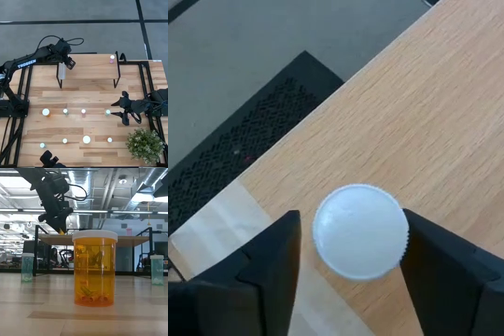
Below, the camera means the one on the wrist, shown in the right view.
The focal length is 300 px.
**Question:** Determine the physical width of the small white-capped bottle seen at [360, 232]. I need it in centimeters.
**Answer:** around 2.6 cm

